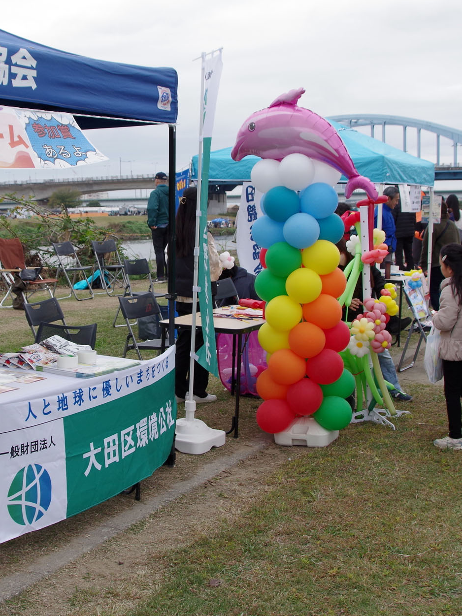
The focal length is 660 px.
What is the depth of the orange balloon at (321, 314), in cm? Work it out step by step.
Edges: (304, 318), (337, 300)
Actual size ~ 22.9 cm
Size in pixels = sqrt((337 - 304)**2 + (318 - 300)**2) = 38 px
Distance = focal length * actual size / size in pixels = 660 * 22.9 / 38 = 397.7 cm
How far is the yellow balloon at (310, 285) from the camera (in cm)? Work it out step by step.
Edges: (285, 285), (342, 285)
Actual size ~ 33.2 cm
Size in pixels = 342 - 285 = 57 px
Distance = focal length * actual size / size in pixels = 660 * 33.2 / 57 = 384.4 cm
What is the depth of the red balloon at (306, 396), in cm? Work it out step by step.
Edges: (305, 377), (305, 415)
Actual size ~ 23.4 cm
Size in pixels = 415 - 377 = 38 px
Distance = focal length * actual size / size in pixels = 660 * 23.4 / 38 = 406.4 cm
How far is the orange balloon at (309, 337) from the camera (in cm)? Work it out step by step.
Edges: (288, 339), (325, 339)
Actual size ~ 22.2 cm
Size in pixels = 325 - 288 = 37 px
Distance = focal length * actual size / size in pixels = 660 * 22.2 / 37 = 396.0 cm
